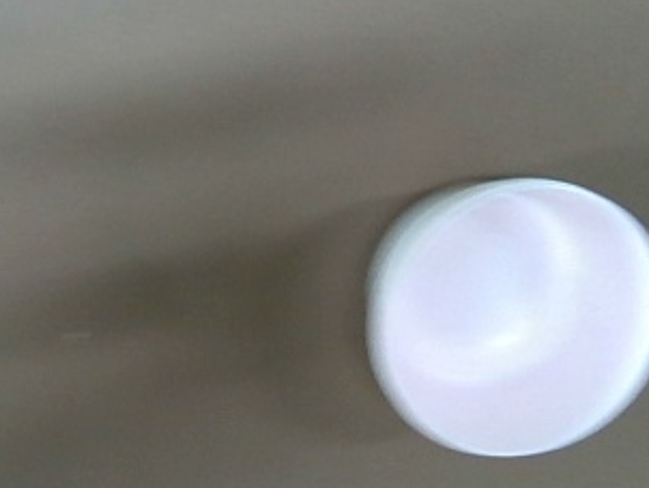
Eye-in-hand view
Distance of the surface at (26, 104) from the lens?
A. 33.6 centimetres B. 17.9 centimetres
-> A. 33.6 centimetres
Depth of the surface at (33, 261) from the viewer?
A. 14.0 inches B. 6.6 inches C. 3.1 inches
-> A. 14.0 inches
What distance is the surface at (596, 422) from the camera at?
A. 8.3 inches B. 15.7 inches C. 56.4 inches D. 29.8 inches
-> B. 15.7 inches
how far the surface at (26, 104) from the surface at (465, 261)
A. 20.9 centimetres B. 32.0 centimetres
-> A. 20.9 centimetres
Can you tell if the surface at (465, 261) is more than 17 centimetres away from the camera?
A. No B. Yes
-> B. Yes
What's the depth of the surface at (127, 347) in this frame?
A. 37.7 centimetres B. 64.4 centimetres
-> A. 37.7 centimetres
